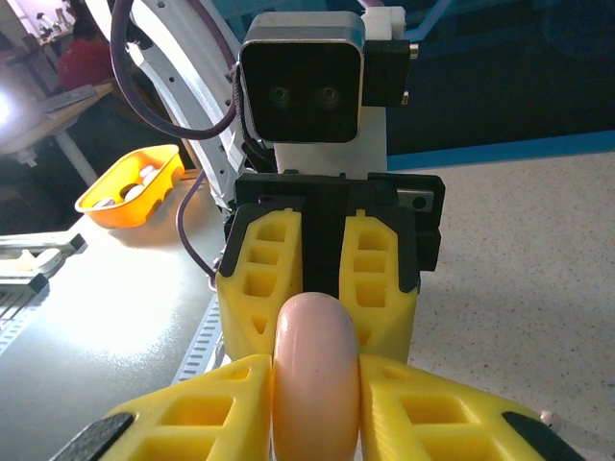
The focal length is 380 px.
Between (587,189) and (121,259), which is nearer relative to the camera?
(587,189)

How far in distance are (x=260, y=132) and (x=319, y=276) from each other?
0.072 metres

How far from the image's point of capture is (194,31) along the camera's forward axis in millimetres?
296

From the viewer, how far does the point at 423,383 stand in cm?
7.3

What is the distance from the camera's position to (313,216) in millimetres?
168

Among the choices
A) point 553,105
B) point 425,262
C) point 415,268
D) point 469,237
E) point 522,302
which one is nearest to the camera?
point 415,268

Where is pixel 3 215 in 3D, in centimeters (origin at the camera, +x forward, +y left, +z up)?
(180.2, 148.0, 9.1)

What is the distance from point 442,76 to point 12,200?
2075 millimetres

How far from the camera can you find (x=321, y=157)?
0.174 metres

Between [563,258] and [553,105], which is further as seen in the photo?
[553,105]

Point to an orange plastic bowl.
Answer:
[130,188]

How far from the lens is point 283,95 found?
5.28 inches

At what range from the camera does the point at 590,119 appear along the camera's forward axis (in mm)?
644

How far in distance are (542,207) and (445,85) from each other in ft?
0.887

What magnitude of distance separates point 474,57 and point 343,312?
66.2 cm

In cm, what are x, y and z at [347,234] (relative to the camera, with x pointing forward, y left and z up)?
(13.7, -1.4, 0.0)

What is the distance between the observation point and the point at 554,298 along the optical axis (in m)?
0.424

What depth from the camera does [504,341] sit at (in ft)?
1.315
